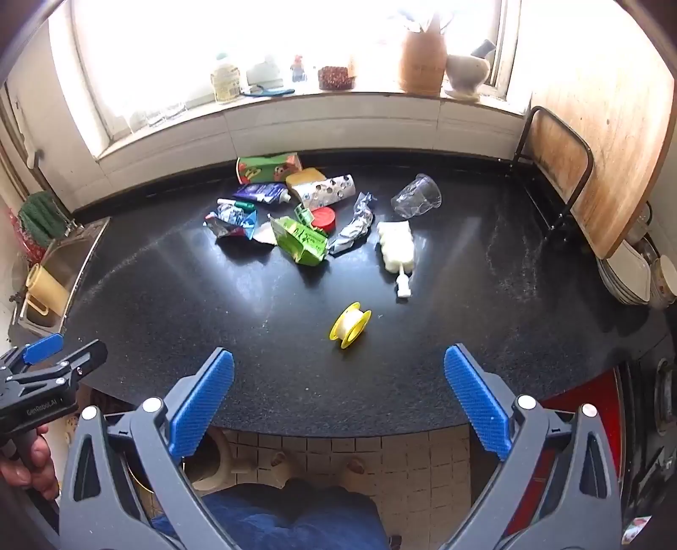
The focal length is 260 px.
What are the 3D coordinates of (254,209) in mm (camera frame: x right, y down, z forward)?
(-167, -134, 468)

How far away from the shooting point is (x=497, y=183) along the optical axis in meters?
0.512

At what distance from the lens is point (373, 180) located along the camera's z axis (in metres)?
0.510

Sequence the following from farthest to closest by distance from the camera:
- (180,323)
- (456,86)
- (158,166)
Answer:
(158,166) → (456,86) → (180,323)

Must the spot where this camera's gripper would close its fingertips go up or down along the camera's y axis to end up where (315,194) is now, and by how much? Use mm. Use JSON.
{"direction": "up", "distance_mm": 181}

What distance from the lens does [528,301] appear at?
0.351 meters

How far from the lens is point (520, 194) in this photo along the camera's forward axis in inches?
19.50

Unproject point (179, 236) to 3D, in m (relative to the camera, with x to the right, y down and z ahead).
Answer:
(-0.329, -0.086, 0.452)

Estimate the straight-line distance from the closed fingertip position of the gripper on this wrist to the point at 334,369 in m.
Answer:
0.201

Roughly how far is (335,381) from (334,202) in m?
0.317

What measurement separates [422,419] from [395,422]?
0.034m

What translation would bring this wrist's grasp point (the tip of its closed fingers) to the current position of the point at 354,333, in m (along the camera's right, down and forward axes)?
(0.014, 0.028, 0.177)

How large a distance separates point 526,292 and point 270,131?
58.2 centimetres

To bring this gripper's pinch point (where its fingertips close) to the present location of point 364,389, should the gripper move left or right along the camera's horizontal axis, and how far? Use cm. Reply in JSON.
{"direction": "right", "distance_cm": 2.7}

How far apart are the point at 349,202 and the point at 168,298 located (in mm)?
370

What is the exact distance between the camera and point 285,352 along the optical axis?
12.89 inches

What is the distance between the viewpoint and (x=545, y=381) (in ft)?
0.915

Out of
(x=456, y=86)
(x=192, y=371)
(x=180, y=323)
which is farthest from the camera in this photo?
(x=456, y=86)

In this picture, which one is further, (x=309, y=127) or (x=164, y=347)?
(x=309, y=127)

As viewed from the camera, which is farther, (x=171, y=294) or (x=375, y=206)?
(x=375, y=206)

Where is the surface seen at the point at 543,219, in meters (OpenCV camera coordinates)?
(0.424, -0.125, 0.415)

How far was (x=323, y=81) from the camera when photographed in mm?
403

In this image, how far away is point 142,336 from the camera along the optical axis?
337 millimetres

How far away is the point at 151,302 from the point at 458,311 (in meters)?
0.507

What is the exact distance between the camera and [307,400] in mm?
294

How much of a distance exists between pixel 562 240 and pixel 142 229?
96.9cm
